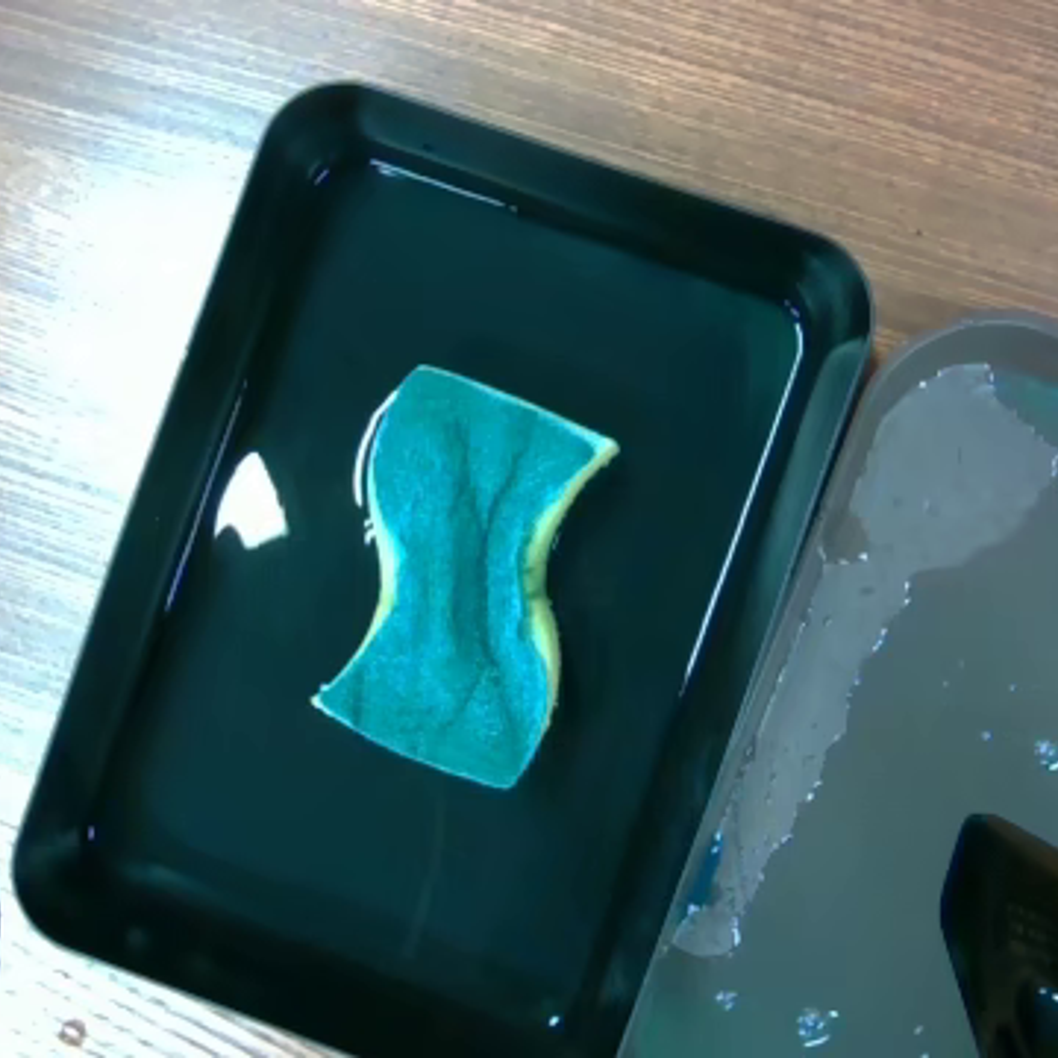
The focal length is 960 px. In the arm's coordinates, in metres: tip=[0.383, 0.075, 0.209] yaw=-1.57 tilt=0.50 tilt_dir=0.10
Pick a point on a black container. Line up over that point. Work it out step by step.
Black container: pixel (210, 648)
Going straight down, the gripper lands at: (498, 674)
Offset right in the image ≈ -0.096 m
Offset up in the image ≈ 0.003 m
Image right, in the arm's axes = (cos(yaw), sin(yaw)) = (cos(-1.57), sin(-1.57)) = (0.001, -1.000)
Image up, in the arm's axes = (-sin(yaw), cos(yaw)) = (1.000, 0.001)
Move = offset right × image right + offset up × image up = -0.096 × (0.001, -1.000) + 0.003 × (1.000, 0.001) = (0.003, 0.096) m
New position = tip + move = (0.383, 0.075) + (0.003, 0.096) = (0.386, 0.171) m
Distance to move = √(0.003² + 0.096²) = 0.096 m
Already lined up (within 0.02 m)? 0.096 ≥ 0.02, so no
